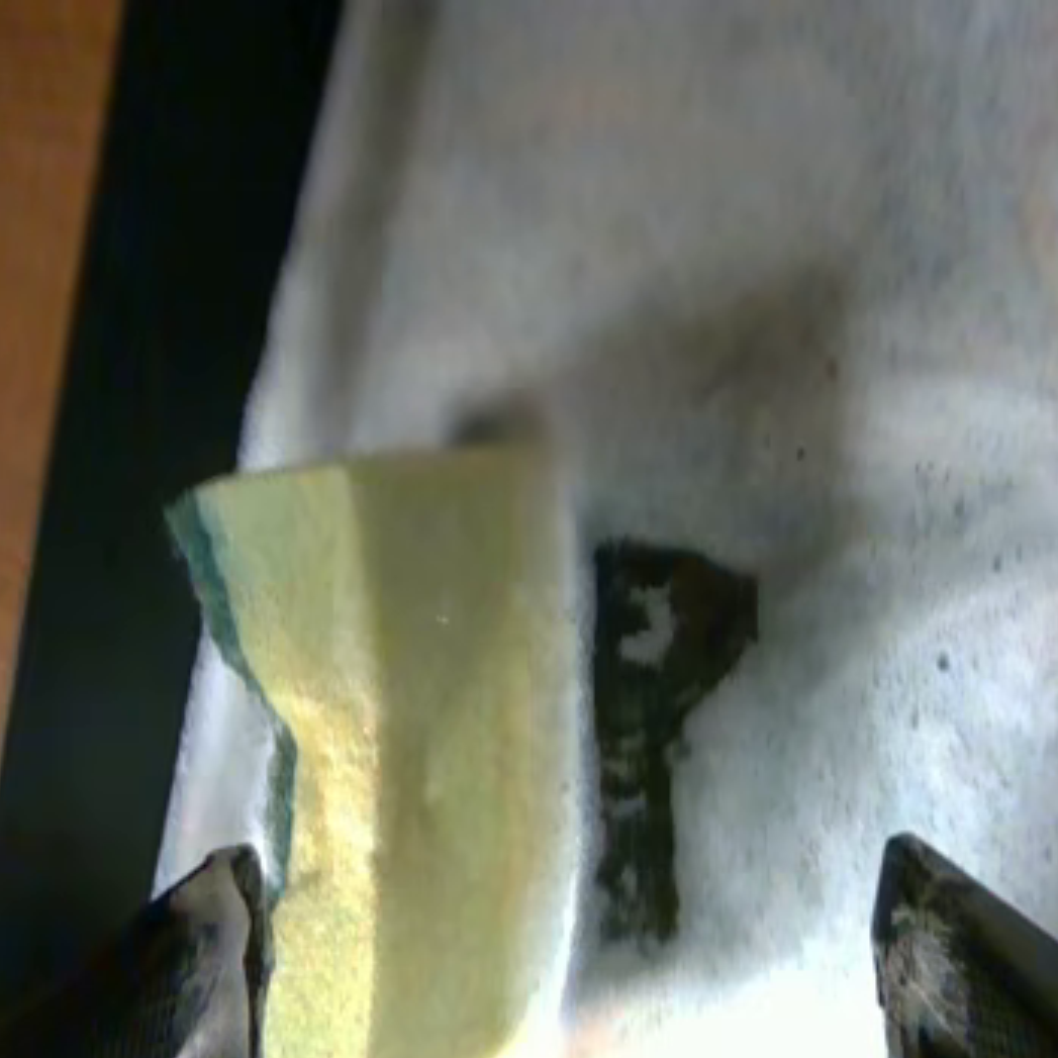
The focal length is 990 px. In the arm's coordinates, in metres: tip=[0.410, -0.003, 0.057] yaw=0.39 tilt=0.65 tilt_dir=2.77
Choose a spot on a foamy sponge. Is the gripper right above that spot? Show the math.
Foamy sponge: pixel (377, 565)
Where the gripper would land: (758, 771)
Offset right in the picture ≈ -0.033 m
Offset up in the picture ≈ 0.031 m
Picture right, in the arm's axes = (cos(yaw), sin(yaw)) = (cos(0.39), sin(0.39)) = (0.925, 0.380)
Picture up, in the arm's axes = (-sin(yaw), cos(yaw)) = (-0.380, 0.925)
Move = offset right × picture right + offset up × picture up = -0.033 × (0.925, 0.380) + 0.031 × (-0.380, 0.925) = (-0.042, 0.016) m
New position = tip + move = (0.410, -0.003) + (-0.042, 0.016) = (0.368, 0.013) m
Length of the move = √((-0.042)² + 0.016²) = 0.045 m
Lined up (within 0.02 m)? 0.045 ≥ 0.02, so no
